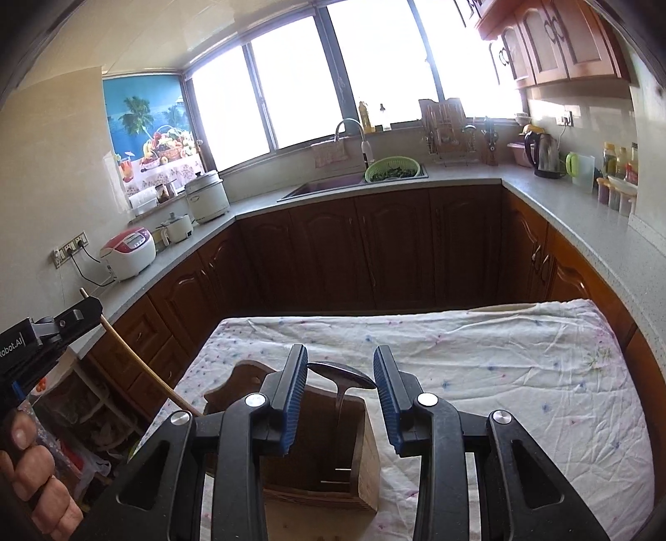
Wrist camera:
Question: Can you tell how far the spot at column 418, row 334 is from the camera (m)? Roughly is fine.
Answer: Along the camera's viewing axis, the spot at column 418, row 334 is 0.38 m out.

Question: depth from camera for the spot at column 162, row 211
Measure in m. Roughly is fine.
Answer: In camera coordinates, the spot at column 162, row 211 has a depth of 1.38 m.

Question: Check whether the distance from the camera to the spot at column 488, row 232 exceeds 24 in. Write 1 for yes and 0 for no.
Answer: 1

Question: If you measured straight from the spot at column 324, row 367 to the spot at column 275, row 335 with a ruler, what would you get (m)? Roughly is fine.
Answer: The Euclidean distance from the spot at column 324, row 367 to the spot at column 275, row 335 measures 0.37 m.

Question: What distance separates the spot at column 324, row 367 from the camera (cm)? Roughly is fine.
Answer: The z-distance from the camera to the spot at column 324, row 367 is 12 cm.

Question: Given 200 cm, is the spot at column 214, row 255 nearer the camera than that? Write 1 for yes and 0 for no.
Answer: 1

